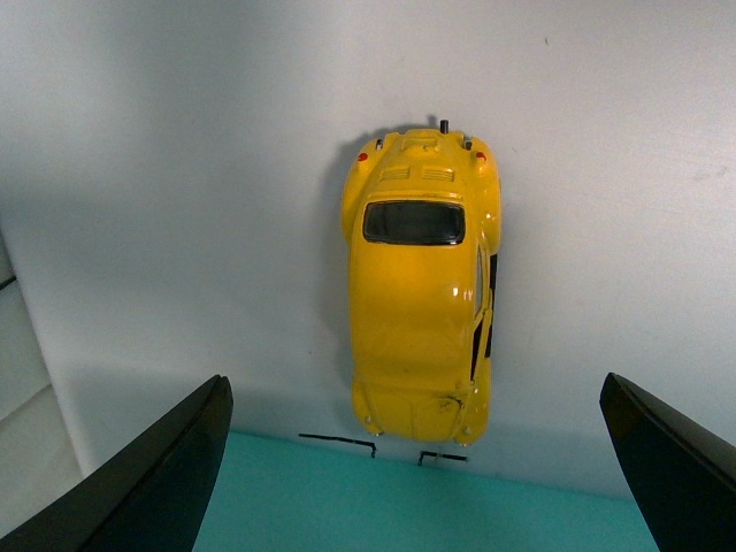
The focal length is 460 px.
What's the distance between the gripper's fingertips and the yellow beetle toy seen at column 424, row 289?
0.022 m
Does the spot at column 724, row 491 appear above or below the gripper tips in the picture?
below
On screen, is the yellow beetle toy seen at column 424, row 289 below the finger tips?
no
